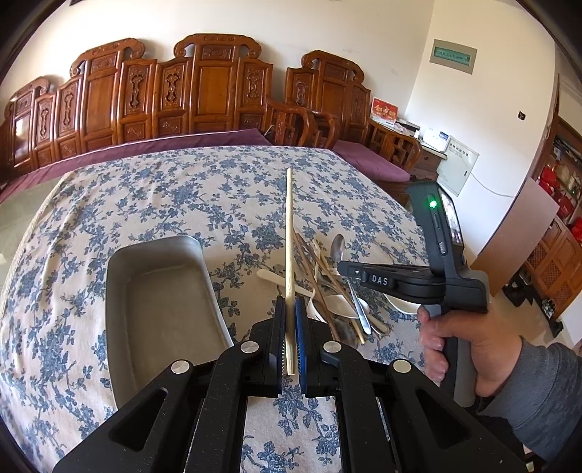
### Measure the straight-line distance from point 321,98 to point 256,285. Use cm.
147.5 cm

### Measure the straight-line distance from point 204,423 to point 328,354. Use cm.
5.0 cm

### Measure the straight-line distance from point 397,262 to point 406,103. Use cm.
202.2 cm

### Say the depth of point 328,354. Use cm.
7.6 cm

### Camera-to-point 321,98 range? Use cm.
127.9 cm

